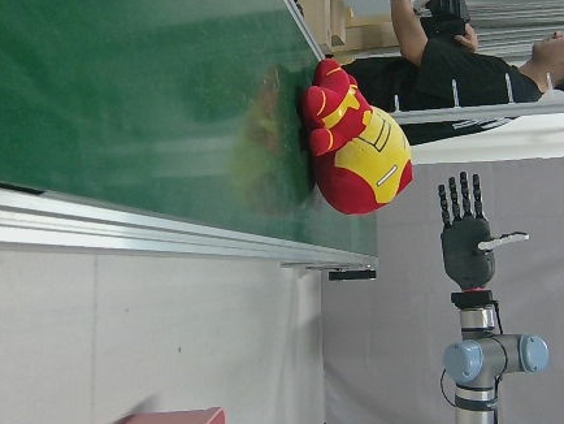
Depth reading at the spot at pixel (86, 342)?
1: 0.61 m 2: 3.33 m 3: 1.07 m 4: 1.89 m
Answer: 1
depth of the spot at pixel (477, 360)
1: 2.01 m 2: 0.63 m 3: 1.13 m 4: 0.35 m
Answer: 3
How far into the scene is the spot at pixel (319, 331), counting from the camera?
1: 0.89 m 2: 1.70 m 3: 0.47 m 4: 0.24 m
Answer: 2
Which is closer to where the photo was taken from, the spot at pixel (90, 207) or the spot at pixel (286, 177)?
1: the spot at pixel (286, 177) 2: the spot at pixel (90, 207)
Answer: 2
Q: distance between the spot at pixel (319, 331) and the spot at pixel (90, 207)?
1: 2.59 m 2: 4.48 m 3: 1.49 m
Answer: 3
